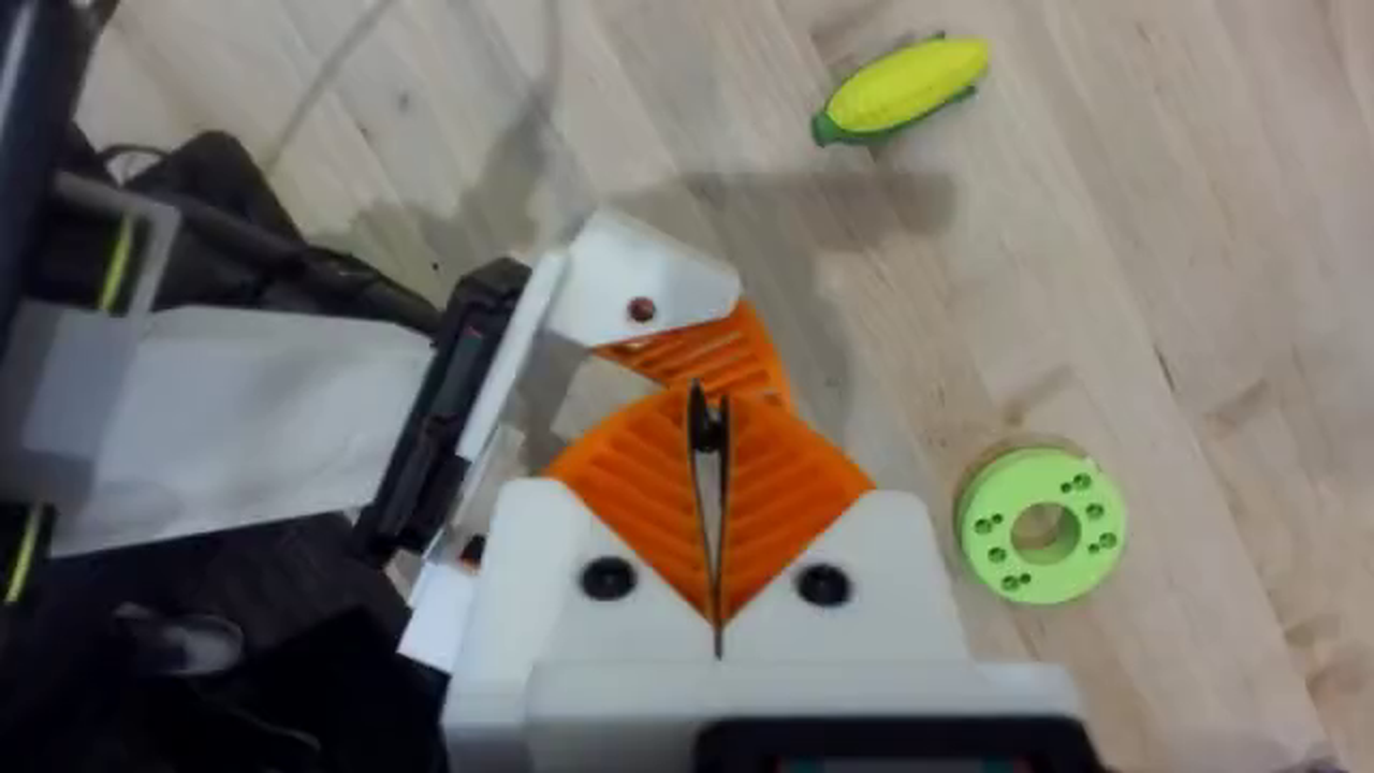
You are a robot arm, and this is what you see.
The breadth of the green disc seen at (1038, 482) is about 8.8cm.
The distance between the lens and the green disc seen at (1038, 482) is 42.6cm.
